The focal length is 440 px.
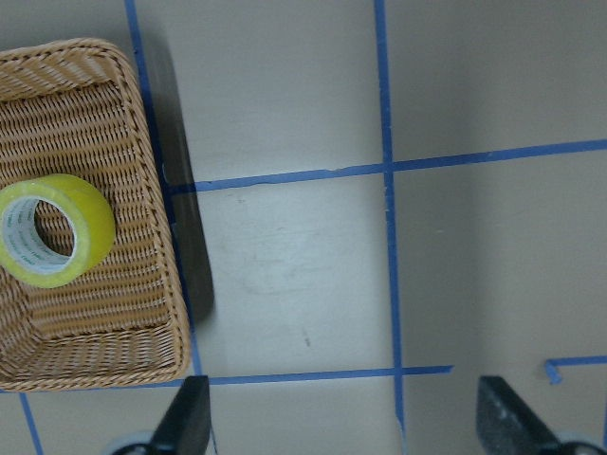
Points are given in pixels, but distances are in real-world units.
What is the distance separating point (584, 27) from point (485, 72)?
0.311 feet

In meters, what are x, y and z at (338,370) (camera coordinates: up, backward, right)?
(-0.167, -0.520, 0.038)

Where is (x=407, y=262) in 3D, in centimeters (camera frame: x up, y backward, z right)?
(-3.6, -47.8, 11.0)

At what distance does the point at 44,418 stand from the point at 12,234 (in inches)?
10.73

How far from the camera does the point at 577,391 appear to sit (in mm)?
502

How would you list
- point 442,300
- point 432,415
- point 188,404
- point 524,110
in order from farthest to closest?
point 432,415 → point 442,300 → point 524,110 → point 188,404

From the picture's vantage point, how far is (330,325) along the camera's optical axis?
506mm

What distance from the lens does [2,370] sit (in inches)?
19.11

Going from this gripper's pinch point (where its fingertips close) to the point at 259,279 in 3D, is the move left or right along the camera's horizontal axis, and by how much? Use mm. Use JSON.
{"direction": "left", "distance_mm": 65}

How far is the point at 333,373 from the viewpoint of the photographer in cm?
52.2

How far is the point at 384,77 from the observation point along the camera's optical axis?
1.412ft

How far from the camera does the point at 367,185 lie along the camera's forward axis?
0.459 meters

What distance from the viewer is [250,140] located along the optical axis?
45.7 cm

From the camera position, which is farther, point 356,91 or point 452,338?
point 452,338

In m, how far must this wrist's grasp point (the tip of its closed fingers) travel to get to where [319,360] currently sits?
0.371

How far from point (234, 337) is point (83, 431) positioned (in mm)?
253

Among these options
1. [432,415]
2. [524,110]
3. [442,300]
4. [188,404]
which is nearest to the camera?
[188,404]

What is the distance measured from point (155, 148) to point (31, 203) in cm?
14.6

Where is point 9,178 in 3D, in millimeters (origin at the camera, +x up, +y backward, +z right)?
(55, -479, -324)

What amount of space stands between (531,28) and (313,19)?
0.204 metres

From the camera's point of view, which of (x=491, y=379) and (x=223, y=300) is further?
(x=223, y=300)

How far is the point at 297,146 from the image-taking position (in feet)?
1.492

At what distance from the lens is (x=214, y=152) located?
18.24 inches

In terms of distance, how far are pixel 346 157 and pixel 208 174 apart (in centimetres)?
14.8

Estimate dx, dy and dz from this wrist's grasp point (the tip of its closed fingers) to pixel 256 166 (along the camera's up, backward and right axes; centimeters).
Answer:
(12.4, -30.3, -6.5)

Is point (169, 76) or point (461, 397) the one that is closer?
point (169, 76)

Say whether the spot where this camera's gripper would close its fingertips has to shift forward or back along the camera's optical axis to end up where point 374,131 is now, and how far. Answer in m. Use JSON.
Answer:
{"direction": "forward", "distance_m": 0.284}
